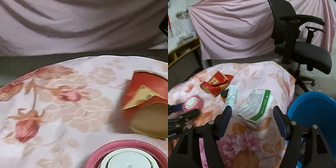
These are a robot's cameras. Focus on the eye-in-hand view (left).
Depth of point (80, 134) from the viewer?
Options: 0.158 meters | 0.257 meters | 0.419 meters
0.158 meters
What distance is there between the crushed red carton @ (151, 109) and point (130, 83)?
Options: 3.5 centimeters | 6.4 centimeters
6.4 centimeters
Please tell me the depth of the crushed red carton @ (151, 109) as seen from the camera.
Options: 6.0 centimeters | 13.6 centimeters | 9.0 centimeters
13.6 centimeters
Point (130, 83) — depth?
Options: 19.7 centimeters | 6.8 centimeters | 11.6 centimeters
19.7 centimeters
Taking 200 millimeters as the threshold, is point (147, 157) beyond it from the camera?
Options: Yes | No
No
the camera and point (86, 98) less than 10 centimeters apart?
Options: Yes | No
No
